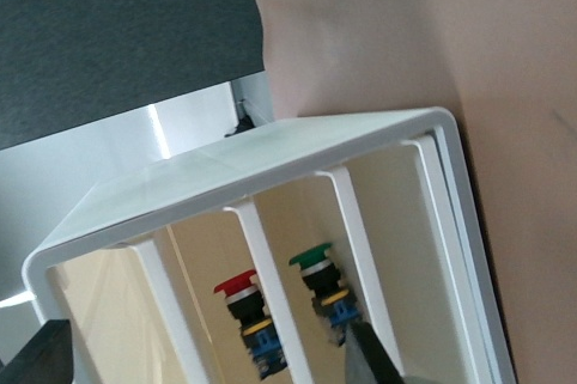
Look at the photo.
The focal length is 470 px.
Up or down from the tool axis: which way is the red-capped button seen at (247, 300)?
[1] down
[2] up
1
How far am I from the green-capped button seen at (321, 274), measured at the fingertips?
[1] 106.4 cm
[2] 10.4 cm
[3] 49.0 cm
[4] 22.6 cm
4
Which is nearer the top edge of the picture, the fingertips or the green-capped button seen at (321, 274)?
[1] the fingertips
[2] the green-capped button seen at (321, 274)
2
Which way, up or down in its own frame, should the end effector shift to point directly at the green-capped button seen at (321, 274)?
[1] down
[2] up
1
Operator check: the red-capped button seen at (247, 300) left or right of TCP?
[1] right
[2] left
1
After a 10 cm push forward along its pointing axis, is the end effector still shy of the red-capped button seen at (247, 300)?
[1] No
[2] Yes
2
